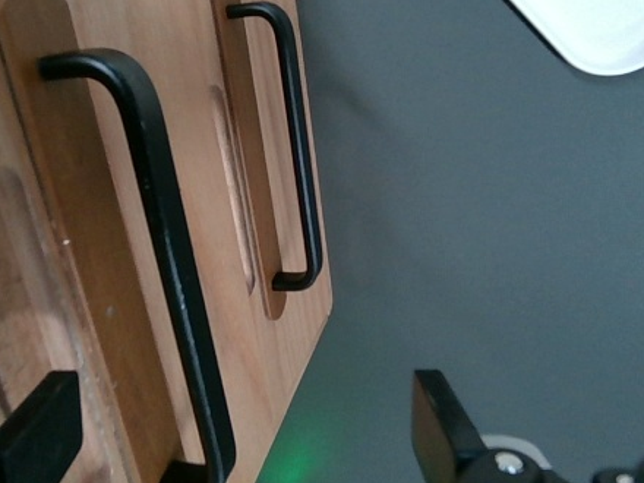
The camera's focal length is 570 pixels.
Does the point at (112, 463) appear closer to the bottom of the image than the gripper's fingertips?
yes

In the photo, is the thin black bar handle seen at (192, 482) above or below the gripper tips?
below

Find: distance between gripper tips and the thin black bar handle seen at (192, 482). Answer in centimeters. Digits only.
8.4

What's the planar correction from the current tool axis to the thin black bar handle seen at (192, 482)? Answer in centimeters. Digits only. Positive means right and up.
(-2.2, -6.5)

